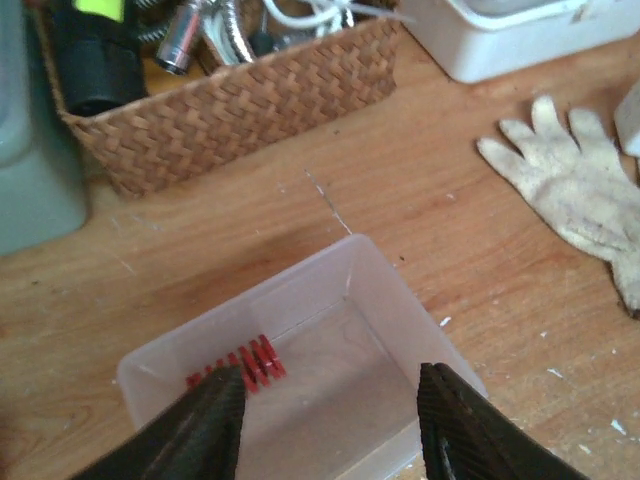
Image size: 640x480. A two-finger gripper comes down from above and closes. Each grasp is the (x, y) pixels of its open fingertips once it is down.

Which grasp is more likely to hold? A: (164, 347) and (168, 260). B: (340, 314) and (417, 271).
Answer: B

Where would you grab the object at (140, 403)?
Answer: [[289, 253], [291, 339]]

